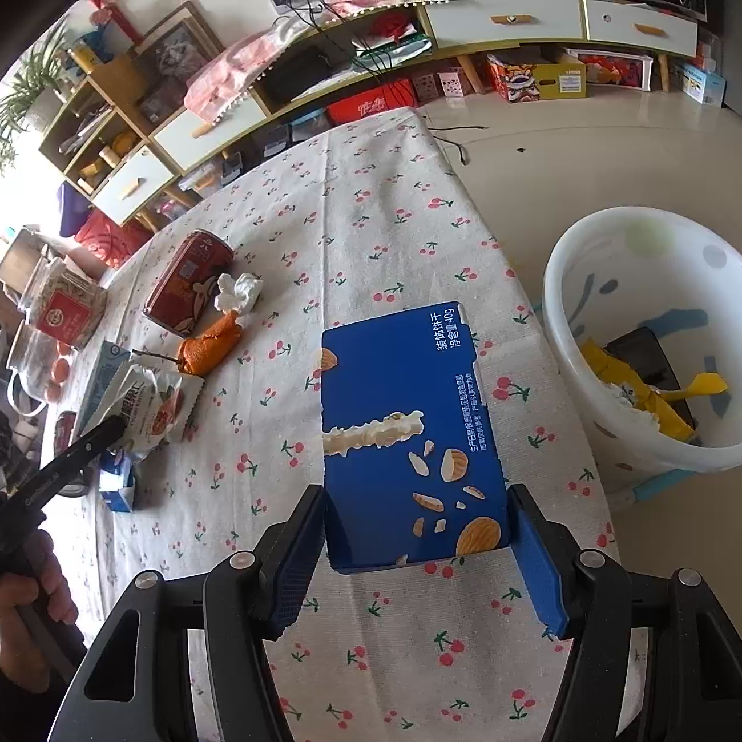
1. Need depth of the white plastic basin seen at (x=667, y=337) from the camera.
27.9 cm
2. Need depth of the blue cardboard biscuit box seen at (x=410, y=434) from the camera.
11.2 cm
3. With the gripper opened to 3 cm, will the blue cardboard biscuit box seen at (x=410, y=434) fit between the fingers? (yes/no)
no
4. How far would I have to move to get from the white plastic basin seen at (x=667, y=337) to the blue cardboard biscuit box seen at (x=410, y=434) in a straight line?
30.8 cm
